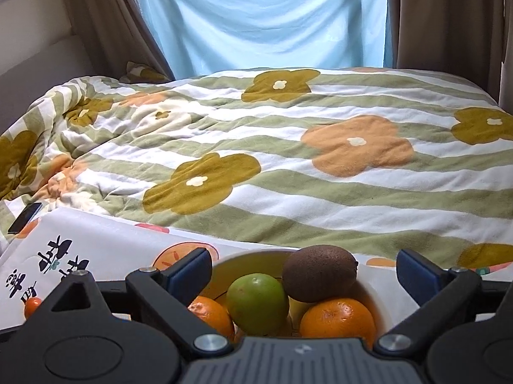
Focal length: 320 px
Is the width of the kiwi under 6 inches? yes
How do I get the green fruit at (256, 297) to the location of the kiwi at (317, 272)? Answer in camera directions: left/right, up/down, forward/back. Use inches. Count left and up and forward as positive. -1.9, 0.8, 0.2
